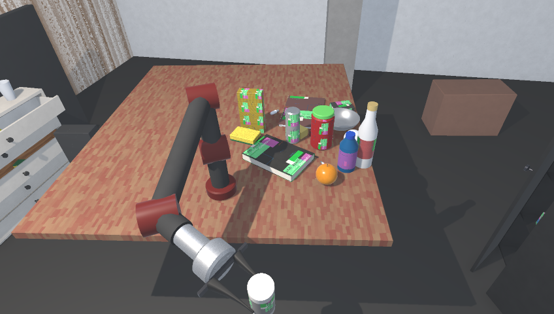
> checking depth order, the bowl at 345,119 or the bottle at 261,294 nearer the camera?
the bottle
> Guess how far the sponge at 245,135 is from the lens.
1.210 metres
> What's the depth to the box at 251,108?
1.201 metres
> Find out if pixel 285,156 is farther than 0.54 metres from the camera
yes
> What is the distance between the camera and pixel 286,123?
1.157 metres
